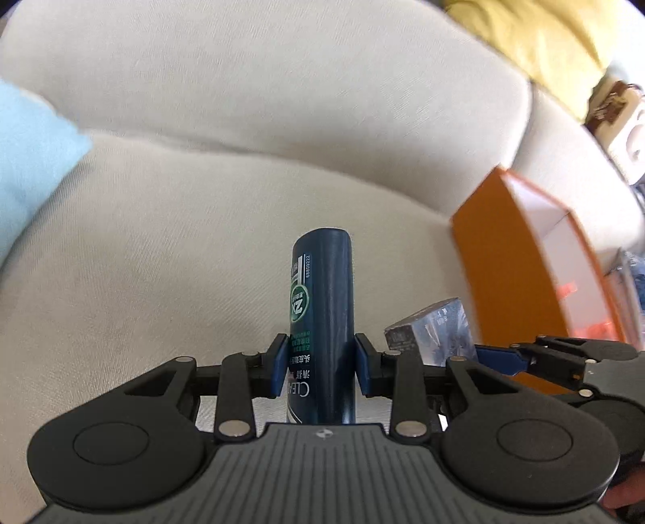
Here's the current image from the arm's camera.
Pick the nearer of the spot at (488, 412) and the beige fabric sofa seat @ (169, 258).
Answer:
the spot at (488, 412)
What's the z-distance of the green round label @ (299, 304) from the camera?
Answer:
137 mm
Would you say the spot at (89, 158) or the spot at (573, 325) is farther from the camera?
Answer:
the spot at (573, 325)
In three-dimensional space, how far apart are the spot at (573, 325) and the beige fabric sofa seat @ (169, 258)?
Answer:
553 mm
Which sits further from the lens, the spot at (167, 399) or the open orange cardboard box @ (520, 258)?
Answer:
the open orange cardboard box @ (520, 258)
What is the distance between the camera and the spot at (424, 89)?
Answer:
370 mm
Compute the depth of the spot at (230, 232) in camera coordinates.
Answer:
291 mm
